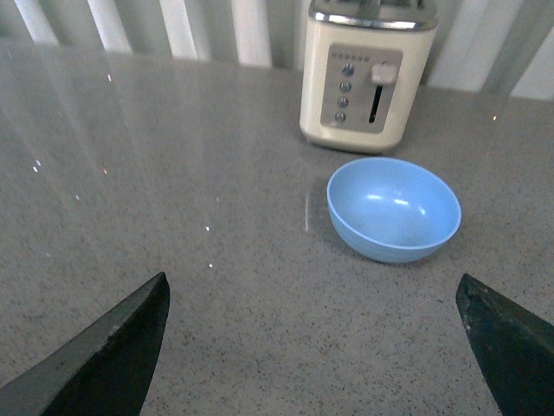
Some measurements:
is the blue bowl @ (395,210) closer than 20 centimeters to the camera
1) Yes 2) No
2) No
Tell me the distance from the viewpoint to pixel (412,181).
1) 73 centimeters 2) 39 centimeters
2) 39 centimeters
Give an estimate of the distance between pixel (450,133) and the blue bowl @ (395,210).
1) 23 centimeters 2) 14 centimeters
1) 23 centimeters
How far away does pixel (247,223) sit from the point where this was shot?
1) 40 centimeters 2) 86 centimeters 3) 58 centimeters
1) 40 centimeters
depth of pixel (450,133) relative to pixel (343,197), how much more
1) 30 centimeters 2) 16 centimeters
2) 16 centimeters
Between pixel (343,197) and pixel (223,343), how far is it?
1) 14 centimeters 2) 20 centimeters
2) 20 centimeters
